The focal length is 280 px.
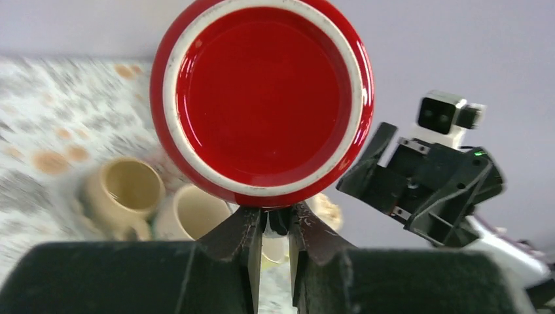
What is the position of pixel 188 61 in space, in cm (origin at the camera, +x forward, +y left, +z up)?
(10.1, 3.3, 3.5)

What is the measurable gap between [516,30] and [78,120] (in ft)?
3.045

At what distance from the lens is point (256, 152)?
0.357ft

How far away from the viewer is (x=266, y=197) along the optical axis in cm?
10.7

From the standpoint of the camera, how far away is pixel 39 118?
0.418 metres

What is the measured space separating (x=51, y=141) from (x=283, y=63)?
0.458m

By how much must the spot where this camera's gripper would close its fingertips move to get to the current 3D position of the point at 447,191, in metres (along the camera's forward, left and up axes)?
(0.132, -0.172, -0.013)

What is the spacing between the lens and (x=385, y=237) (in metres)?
0.903

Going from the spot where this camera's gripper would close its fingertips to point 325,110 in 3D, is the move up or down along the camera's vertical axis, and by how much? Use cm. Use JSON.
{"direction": "up", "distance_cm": 3.7}

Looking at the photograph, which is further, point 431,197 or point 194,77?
point 431,197

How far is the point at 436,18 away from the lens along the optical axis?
2.233 feet

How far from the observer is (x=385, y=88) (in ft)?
2.507

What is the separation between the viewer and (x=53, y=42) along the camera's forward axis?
469 millimetres

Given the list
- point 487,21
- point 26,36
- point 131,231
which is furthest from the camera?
point 487,21

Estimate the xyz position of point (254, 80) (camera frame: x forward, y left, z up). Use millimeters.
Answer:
(106, 9, 30)

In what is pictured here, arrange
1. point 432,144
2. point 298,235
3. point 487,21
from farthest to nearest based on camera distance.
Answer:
point 487,21 > point 432,144 > point 298,235

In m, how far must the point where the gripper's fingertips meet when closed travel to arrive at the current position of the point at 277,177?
0.043

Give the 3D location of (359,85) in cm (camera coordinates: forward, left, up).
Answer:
(10.1, -2.9, 2.7)

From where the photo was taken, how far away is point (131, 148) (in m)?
0.519

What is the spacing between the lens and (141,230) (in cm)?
36.0

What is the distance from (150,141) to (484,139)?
0.818m

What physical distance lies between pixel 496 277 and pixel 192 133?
0.096 meters

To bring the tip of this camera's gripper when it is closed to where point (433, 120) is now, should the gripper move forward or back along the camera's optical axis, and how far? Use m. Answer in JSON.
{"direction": "forward", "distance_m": 0.186}

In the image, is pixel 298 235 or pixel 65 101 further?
pixel 65 101

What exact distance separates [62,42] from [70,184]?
262 mm

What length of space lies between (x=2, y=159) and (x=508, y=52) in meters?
0.979

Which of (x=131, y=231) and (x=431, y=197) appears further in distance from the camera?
(x=131, y=231)
